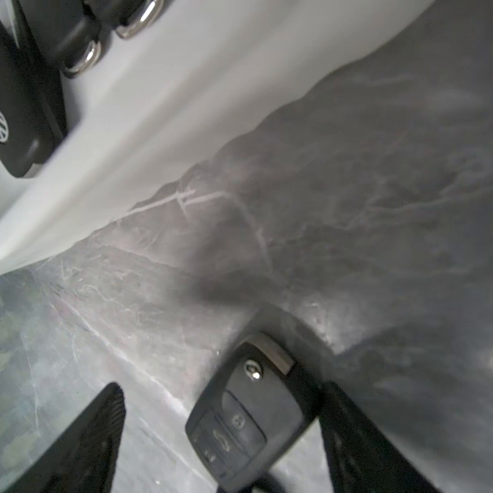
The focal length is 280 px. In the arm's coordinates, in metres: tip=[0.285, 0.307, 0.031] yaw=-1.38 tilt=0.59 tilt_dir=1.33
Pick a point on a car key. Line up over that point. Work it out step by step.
Car key: pixel (250, 413)
Going straight down, the gripper lands at: (217, 392)
Gap right in the image ~ 0.013 m
Gap up in the image ~ -0.003 m
Image right, in the arm's axes = (cos(yaw), sin(yaw)) = (cos(-1.38), sin(-1.38)) = (0.190, -0.982)
Image up, in the arm's axes = (-sin(yaw), cos(yaw)) = (0.982, 0.190)
Move = gap right * image right + gap up * image up = 0.013 * (0.190, -0.982) + (-0.003) * (0.982, 0.190) = (0.000, -0.013) m
Goal = tip + move = (0.285, 0.307) + (0.000, -0.013) = (0.285, 0.294) m
Length of the move = sqrt(0.000**2 + (-0.013)**2) = 0.013 m
Already lined up (within 0.02 m)? 0.013 < 0.02, so yes
